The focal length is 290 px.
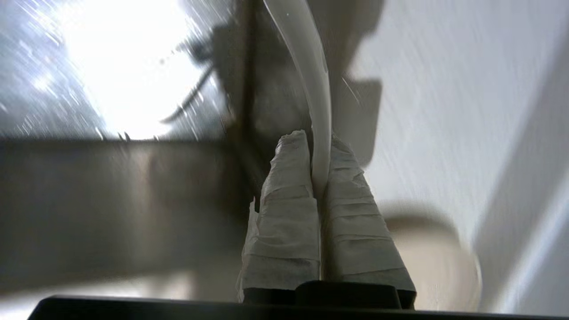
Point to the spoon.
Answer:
(311, 75)

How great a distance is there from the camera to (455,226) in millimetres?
259

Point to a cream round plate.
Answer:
(439,258)

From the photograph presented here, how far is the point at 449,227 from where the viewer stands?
0.801ft
